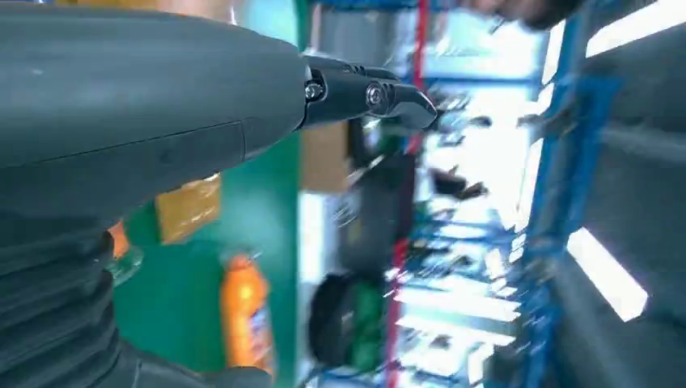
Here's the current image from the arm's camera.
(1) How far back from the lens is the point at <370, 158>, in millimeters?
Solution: 818 millimeters.
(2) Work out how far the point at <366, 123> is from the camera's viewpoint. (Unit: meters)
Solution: 0.794 meters.
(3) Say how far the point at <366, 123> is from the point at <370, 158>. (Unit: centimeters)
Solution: 8.3 centimeters.
